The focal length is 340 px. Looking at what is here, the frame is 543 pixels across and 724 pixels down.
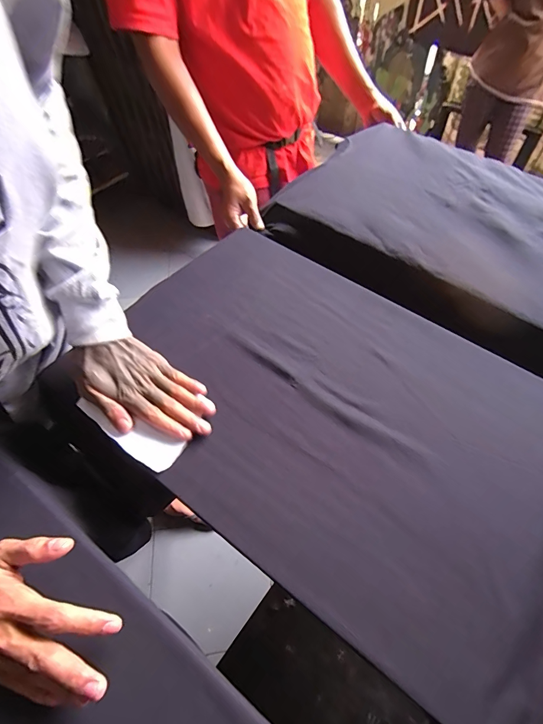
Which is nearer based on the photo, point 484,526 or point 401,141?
point 484,526

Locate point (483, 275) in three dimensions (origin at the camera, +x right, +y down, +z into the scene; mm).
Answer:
(337, -129, 528)

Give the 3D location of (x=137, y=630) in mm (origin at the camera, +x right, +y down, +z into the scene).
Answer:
(-120, 246, 291)

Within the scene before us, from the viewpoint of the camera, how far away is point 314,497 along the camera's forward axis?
0.357 m

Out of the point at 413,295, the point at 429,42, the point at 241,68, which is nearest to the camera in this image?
the point at 413,295

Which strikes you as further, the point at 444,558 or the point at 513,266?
the point at 513,266

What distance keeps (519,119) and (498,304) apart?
1.729 meters

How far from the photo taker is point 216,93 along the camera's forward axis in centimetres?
74.9

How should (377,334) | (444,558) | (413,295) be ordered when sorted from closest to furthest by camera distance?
(444,558)
(377,334)
(413,295)

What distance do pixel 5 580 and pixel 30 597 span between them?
30mm

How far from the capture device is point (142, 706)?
26.2cm

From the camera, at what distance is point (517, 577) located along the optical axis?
298 millimetres

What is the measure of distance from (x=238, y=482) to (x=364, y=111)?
93.3 centimetres

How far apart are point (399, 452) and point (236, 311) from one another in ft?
1.009

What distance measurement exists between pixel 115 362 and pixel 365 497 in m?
0.330

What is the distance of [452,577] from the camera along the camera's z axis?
0.972 feet

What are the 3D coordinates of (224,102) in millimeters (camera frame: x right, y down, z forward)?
(-80, -487, 759)

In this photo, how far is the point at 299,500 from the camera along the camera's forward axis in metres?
0.357

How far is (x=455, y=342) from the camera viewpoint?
466 millimetres

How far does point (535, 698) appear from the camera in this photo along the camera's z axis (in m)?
0.241

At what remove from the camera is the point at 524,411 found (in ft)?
1.283

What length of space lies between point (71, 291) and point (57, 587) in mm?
296

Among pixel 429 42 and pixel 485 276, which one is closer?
pixel 485 276
